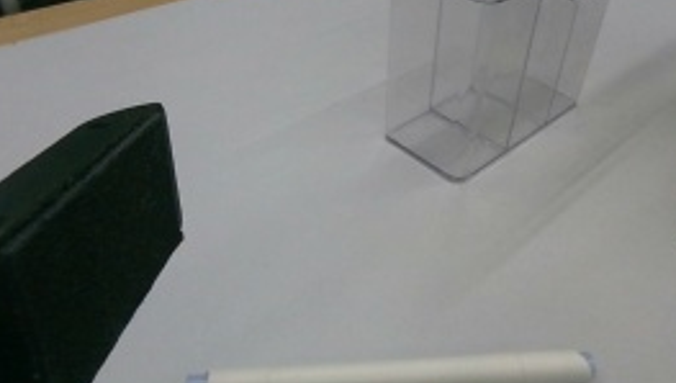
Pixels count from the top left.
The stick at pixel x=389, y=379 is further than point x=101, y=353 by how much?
About 12.9 centimeters
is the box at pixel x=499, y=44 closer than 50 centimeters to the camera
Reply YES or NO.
YES
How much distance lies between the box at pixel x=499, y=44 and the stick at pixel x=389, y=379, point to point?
About 15.3 centimeters
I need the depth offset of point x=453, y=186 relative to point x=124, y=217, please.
About 21.9 centimeters
